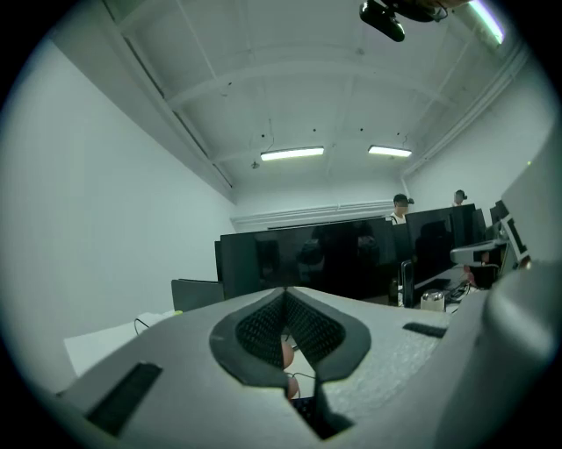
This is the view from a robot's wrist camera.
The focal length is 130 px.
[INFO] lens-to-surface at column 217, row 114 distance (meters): 1.9
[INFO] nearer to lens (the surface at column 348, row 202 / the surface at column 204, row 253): surface at column 204, row 253
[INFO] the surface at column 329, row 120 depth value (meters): 2.2
